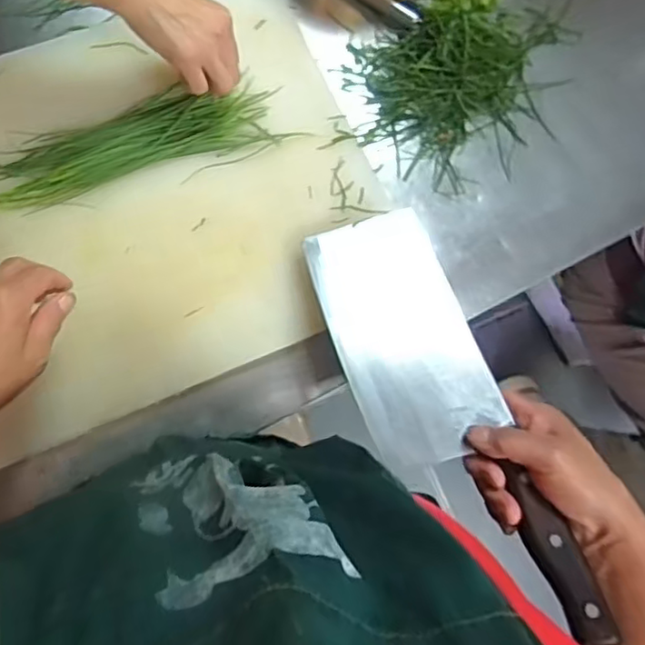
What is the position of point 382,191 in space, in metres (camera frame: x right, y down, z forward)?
(0.049, -0.117, 0.541)

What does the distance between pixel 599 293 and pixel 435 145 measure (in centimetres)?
63.0

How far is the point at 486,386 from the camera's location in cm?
47.7

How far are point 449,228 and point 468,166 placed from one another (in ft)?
0.20

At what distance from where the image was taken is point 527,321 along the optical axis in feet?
4.61

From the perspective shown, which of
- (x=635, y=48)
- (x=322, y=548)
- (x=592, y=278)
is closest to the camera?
(x=322, y=548)

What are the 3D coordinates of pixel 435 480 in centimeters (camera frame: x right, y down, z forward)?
(7.0, 10.1, 46.4)

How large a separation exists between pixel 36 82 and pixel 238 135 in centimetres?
18.9

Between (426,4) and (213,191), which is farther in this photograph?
(426,4)

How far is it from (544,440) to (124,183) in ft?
1.17

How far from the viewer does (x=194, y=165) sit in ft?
1.64

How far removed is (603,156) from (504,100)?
4.14 inches

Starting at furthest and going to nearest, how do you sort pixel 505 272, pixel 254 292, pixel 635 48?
1. pixel 635 48
2. pixel 505 272
3. pixel 254 292

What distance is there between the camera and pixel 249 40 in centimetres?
53.0

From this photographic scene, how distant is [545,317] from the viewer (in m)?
1.36

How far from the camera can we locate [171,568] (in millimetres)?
267

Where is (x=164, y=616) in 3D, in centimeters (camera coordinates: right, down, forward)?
(-6.2, 10.9, 24.5)

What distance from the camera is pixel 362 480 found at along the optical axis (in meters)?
0.33

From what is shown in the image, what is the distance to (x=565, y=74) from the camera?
60.4cm

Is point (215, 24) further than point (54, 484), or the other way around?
point (54, 484)

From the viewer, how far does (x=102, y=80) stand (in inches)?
19.48

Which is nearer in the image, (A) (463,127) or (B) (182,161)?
(B) (182,161)

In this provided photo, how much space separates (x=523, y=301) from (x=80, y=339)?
111.6 centimetres
